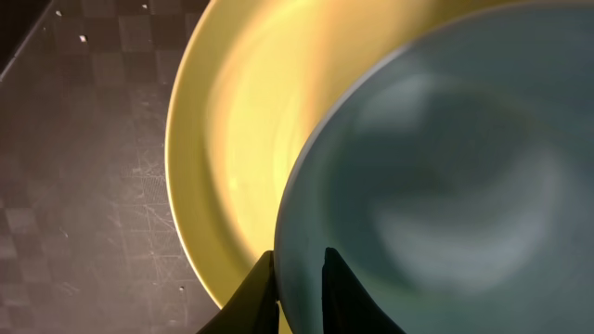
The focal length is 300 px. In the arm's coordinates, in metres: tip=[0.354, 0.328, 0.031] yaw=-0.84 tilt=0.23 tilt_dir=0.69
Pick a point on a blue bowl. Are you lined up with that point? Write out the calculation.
Blue bowl: pixel (440, 186)
Spot straight below the gripper: (293, 276)
Gap right in the picture ≈ 0.055 m
Gap up in the picture ≈ 0.023 m
Picture right, in the arm's axes = (cos(yaw), sin(yaw)) = (cos(-0.84), sin(-0.84)) = (0.667, -0.745)
Picture up, in the arm's axes = (-sin(yaw), cos(yaw)) = (0.745, 0.667)
Move = gap right · picture right + gap up · picture up = 0.055 · (0.667, -0.745) + 0.023 · (0.745, 0.667) = (0.054, -0.026) m
Target = tip + move = (0.354, 0.328) + (0.054, -0.026) = (0.408, 0.302) m
Length of the move = √(0.054² + (-0.026)²) = 0.060 m
Lined up (within 0.02 m)? 0.060 ≥ 0.02, so no
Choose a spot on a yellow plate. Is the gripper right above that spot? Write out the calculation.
Yellow plate: pixel (279, 52)
Spot straight below the gripper: (293, 276)
Gap right in the picture ≈ -0.005 m
Gap up in the picture ≈ 0.071 m
Picture right, in the arm's axes = (cos(yaw), sin(yaw)) = (cos(-0.84), sin(-0.84)) = (0.667, -0.745)
Picture up, in the arm's axes = (-sin(yaw), cos(yaw)) = (0.745, 0.667)
Move = gap right · picture right + gap up · picture up = -0.005 · (0.667, -0.745) + 0.071 · (0.745, 0.667) = (0.050, 0.051) m
Target = tip + move = (0.354, 0.328) + (0.050, 0.051) = (0.404, 0.379) m
Length of the move = √(0.050² + 0.051²) = 0.071 m
Lined up (within 0.02 m)? 0.071 ≥ 0.02, so no
